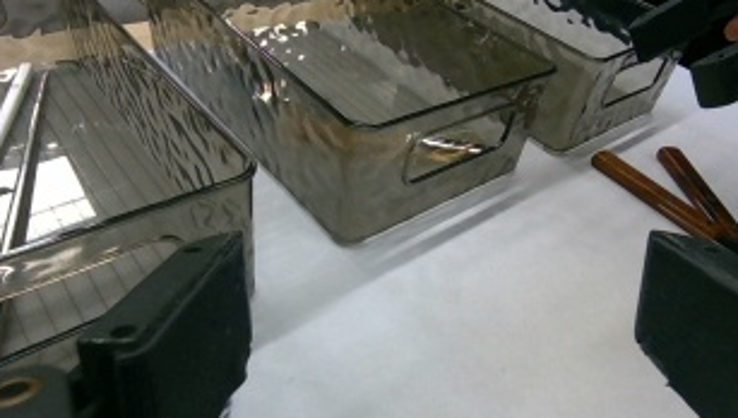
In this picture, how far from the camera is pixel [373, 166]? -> 0.252 meters
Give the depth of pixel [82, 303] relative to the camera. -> 0.237 meters
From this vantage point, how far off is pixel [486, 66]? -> 0.349 meters
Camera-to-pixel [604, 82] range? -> 0.348 meters
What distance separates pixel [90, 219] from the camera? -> 0.274 meters
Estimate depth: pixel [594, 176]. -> 0.363 meters
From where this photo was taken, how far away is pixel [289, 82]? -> 0.262 meters
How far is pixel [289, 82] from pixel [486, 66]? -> 0.151 meters
